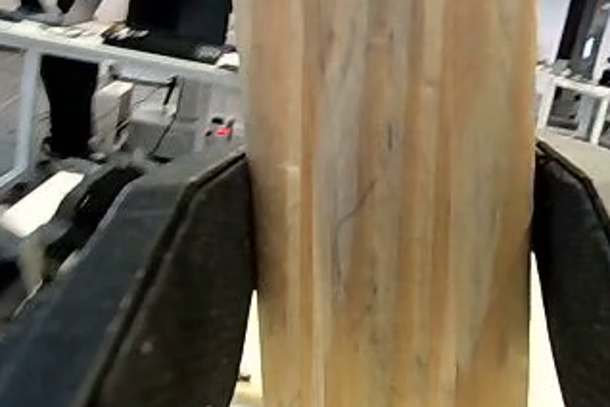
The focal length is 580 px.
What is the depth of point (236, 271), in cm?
8.4
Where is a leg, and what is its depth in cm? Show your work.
Pixel: (388, 166)
Endpoints: (256, 170), (532, 170)
Span in the image = 532 - 256 = 276 px
Real span ≈ 4.1 cm
Depth = focal length × real span / span in the image = 580 × 4.1 / 276 = 8.6 cm
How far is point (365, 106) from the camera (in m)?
0.08
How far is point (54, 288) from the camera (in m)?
0.06
